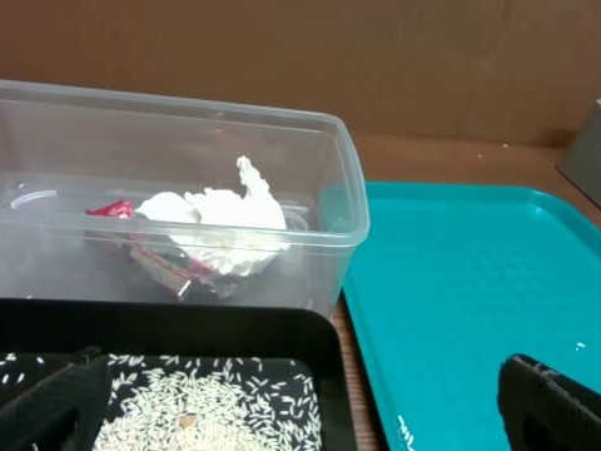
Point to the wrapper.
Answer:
(112, 208)

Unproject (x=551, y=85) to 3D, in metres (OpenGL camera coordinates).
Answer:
(0.372, 0.207, -0.592)

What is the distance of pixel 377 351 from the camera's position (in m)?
0.29

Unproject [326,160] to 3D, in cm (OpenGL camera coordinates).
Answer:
(2.3, 5.8, -37.0)

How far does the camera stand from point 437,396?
267 millimetres

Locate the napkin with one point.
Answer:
(224, 218)

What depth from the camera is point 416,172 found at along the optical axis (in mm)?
528

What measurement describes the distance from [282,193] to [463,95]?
359 millimetres

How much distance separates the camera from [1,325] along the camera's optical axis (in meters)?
0.24

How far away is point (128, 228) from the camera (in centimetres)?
21.5

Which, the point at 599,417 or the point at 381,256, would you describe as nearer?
the point at 599,417

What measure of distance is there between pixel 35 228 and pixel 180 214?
116 mm

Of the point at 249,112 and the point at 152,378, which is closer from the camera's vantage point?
the point at 152,378

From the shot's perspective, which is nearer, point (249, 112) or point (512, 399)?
point (512, 399)

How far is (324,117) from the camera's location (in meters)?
0.36

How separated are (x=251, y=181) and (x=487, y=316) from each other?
0.23 meters

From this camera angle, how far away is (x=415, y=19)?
53.1 centimetres

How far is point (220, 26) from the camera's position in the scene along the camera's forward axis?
52.6cm

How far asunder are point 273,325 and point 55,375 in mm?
190
